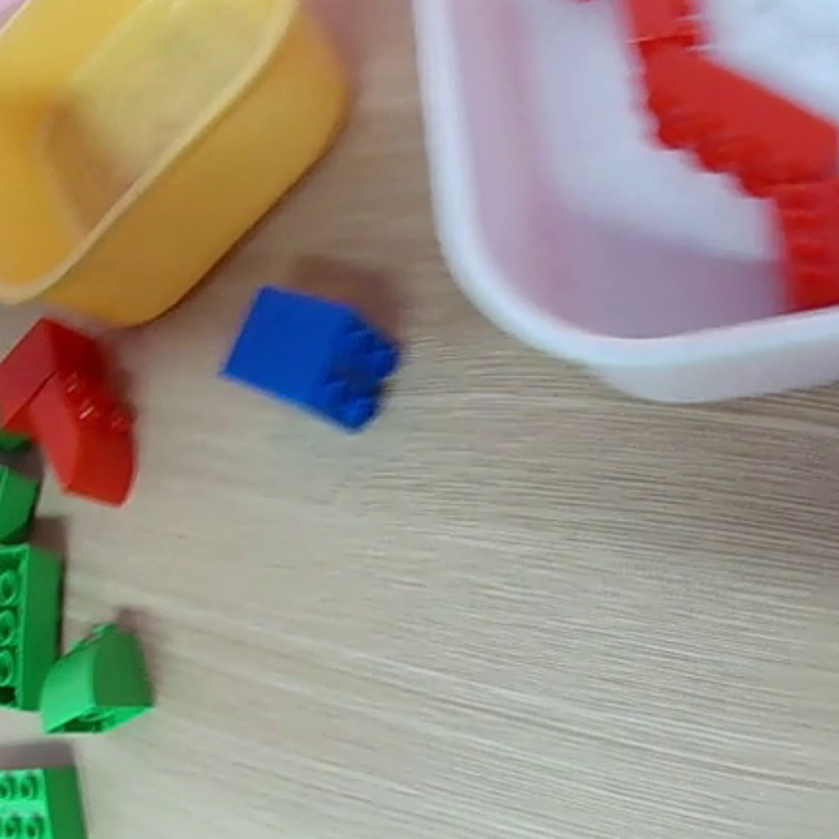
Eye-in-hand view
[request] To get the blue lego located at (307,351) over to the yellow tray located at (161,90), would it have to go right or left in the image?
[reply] Left
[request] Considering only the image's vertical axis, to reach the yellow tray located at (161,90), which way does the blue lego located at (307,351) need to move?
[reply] Up
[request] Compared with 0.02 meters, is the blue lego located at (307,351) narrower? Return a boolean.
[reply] False
